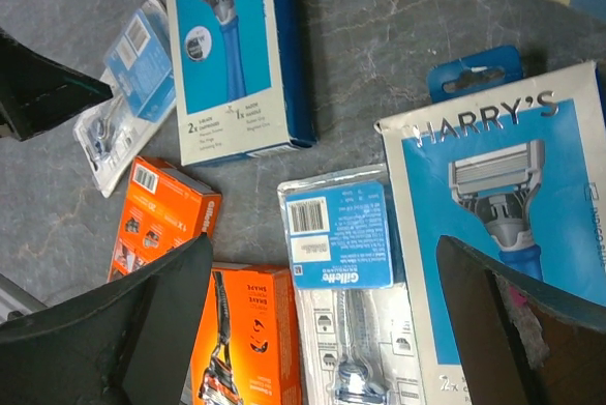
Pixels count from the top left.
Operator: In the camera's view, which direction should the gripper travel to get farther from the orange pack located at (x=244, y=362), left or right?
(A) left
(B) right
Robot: (B)
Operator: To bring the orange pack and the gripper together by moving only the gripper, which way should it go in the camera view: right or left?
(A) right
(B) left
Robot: (B)
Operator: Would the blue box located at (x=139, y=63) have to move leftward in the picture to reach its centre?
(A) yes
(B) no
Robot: (B)
